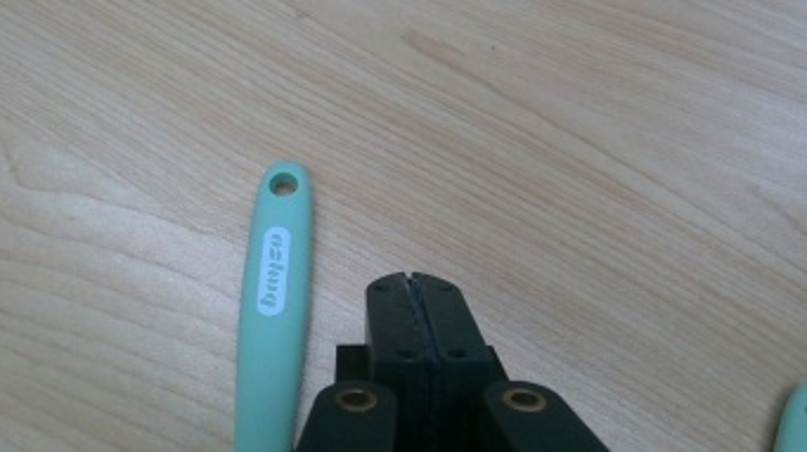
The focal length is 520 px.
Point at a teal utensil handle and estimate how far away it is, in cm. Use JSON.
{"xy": [278, 252], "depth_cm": 13.4}
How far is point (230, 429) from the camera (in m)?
0.13
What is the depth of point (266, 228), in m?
0.14
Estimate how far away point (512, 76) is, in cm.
16.5
